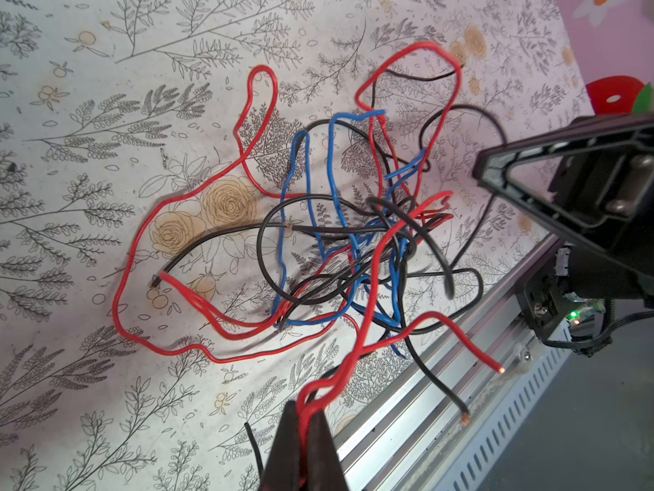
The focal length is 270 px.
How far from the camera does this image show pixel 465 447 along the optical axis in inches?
10.45

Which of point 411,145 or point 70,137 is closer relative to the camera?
point 70,137

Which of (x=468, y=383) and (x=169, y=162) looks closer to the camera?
(x=169, y=162)

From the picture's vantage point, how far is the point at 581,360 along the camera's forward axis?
37.7 centimetres

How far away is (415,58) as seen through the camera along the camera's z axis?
303 mm

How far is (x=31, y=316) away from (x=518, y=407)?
1.389 feet

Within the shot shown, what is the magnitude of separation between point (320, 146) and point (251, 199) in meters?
0.076

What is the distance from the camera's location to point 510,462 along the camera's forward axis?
0.292m

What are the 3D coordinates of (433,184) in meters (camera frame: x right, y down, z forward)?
(0.107, -0.057, 0.293)

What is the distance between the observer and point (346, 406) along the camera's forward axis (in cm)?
21.5

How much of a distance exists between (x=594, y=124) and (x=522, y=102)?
0.274 metres

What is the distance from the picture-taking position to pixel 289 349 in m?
0.198

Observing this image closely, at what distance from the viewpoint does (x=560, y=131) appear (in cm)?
16.4

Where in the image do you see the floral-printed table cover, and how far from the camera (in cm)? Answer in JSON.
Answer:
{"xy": [50, 178], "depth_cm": 14.4}

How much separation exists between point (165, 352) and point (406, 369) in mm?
199

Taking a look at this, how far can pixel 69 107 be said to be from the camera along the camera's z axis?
0.503 ft

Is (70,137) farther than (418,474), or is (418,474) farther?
(418,474)

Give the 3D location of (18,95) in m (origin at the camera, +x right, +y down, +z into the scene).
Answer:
(-0.173, -0.079, 0.143)
